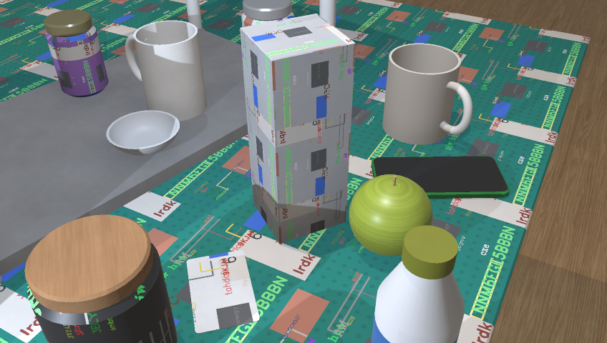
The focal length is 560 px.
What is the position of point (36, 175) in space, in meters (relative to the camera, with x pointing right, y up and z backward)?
(-0.288, -0.004, -0.605)

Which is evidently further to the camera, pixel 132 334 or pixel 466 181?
pixel 466 181

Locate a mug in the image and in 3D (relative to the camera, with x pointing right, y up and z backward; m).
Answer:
[423,94], at (0.136, 0.087, -0.635)

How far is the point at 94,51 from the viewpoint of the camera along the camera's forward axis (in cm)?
71.3

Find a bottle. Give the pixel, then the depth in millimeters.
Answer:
(421, 292), 316 millimeters

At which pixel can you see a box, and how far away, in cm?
[298, 122], 46.8 cm

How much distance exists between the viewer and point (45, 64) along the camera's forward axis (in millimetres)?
852

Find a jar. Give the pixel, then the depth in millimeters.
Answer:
(99, 284), 356 millimeters

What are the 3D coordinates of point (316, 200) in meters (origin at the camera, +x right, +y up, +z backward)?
(0.012, -0.027, -0.530)

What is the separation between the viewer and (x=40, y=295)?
35.1 centimetres

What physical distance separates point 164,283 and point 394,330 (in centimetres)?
17.3

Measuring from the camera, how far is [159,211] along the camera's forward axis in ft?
1.91

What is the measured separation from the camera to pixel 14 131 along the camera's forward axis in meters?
0.68

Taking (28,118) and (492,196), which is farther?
(28,118)

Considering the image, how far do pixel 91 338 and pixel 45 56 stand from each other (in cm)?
64.6

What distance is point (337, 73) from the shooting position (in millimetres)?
458

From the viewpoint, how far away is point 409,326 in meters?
0.32

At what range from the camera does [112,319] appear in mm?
360

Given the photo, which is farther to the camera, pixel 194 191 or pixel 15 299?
pixel 194 191

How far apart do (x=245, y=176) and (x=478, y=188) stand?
0.25 meters

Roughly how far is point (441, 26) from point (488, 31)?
7.8 cm
